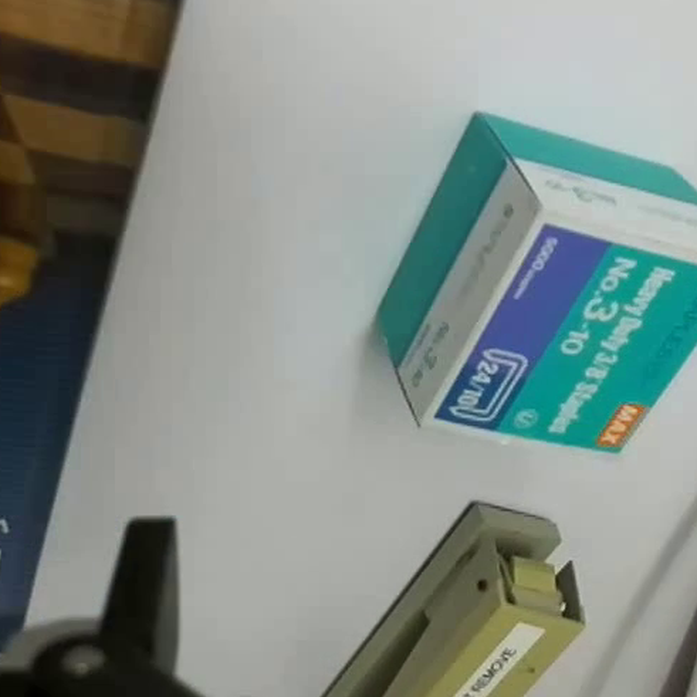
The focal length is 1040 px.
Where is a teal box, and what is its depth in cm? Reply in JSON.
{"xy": [569, 274], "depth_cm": 26.8}
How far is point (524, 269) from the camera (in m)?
0.265
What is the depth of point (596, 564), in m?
0.445
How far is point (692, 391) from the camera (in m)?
0.386
